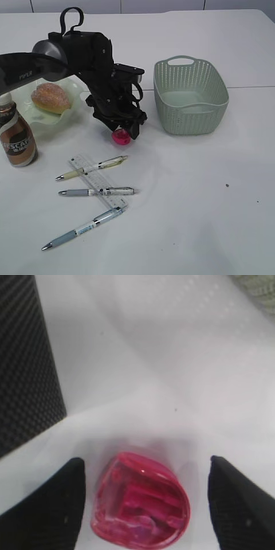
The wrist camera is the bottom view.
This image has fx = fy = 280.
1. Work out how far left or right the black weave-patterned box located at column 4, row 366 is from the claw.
Left: 1.4 inches
